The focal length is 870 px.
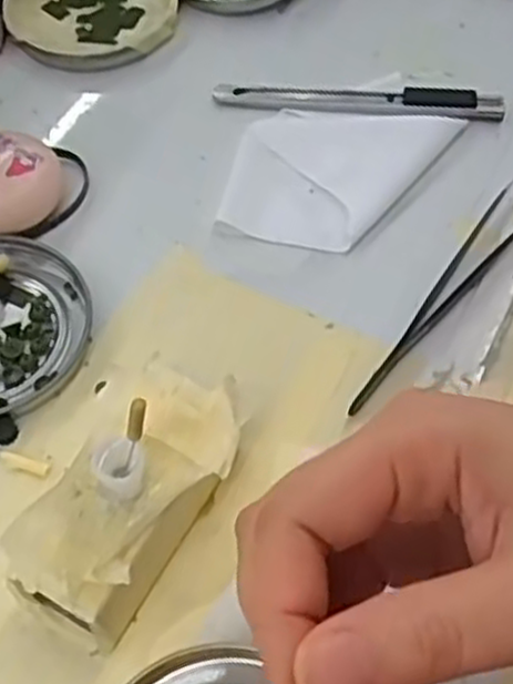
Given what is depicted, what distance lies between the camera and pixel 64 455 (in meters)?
0.300

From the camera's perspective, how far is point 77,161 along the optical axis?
1.212 feet

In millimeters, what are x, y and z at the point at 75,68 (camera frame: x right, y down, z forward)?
(-83, -125, 404)

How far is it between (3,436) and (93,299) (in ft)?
0.211

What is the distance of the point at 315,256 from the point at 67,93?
0.141 meters

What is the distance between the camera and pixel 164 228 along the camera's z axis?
1.153 ft

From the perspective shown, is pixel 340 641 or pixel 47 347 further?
pixel 47 347

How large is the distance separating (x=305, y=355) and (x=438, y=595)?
15.4 centimetres

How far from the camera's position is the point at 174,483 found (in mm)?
258

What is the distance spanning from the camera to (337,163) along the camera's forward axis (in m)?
0.368

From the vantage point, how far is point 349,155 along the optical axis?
36.9 centimetres

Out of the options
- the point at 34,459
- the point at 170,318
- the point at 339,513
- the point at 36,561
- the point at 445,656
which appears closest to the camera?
the point at 445,656

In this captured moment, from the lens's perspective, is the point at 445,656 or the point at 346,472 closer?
the point at 445,656

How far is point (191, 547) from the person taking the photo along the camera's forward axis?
282 millimetres

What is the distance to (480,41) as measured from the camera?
411mm

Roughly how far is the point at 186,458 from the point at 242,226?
0.396ft

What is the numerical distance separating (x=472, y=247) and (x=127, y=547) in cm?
18.3

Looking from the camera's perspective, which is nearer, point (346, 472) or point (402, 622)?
point (402, 622)

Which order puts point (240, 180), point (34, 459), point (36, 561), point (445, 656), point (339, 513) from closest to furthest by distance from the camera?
point (445, 656)
point (339, 513)
point (36, 561)
point (34, 459)
point (240, 180)

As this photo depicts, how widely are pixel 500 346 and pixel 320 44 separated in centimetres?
17.6

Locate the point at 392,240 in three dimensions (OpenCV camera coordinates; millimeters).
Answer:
(54, -40, 343)

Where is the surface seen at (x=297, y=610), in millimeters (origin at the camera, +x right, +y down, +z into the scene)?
(9, 57, 183)

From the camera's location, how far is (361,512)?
7.57 inches
